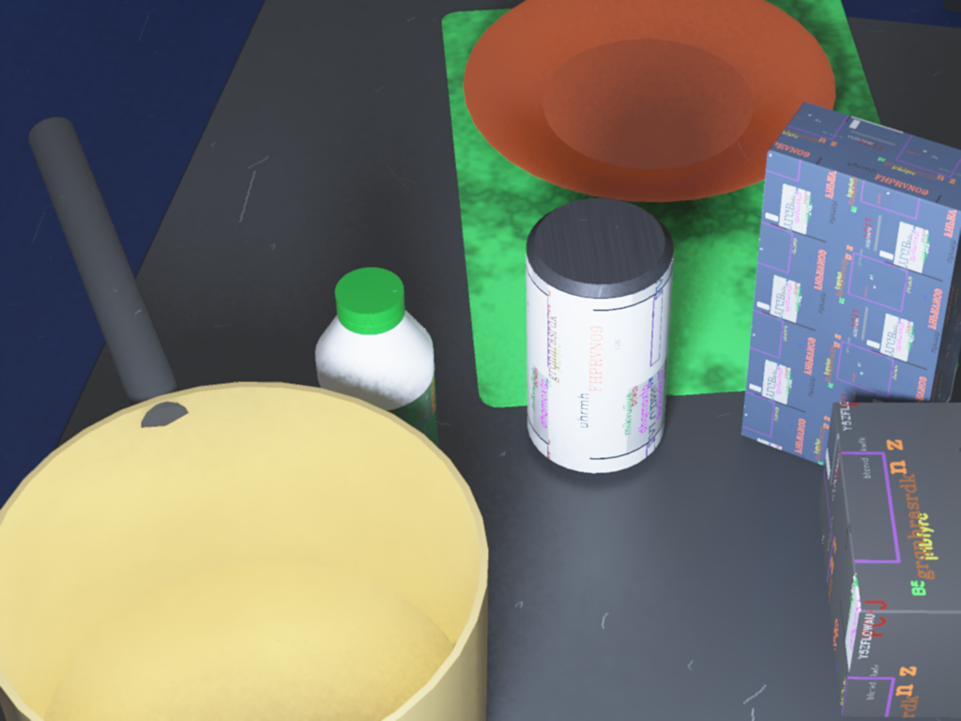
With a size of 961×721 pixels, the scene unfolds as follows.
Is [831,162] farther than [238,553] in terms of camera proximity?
No

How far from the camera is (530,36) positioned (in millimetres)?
1249

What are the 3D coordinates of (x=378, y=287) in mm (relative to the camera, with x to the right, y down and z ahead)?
(-45, -32, 941)

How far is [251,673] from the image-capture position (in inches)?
36.99

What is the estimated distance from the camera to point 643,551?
0.989 meters

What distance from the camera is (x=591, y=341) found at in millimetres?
956

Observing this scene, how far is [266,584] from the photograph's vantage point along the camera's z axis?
3.199 feet

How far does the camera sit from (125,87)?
2.261 metres

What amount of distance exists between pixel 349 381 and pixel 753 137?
0.344 meters

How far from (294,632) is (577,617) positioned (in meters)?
0.127

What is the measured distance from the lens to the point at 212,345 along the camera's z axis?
43.00 inches

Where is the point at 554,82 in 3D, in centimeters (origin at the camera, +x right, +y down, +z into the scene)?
(4.2, -15.9, 123.2)

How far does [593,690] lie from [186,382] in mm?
274

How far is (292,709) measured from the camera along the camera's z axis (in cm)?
92.6

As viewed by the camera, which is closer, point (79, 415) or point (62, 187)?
point (62, 187)

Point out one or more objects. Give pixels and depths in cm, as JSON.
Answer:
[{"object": "can", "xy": [598, 333], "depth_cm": 95.2}, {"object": "plate", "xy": [644, 92], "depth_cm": 122.3}]

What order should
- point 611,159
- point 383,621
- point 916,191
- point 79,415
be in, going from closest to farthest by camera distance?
point 916,191 < point 383,621 < point 79,415 < point 611,159

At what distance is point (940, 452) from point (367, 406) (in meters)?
0.249
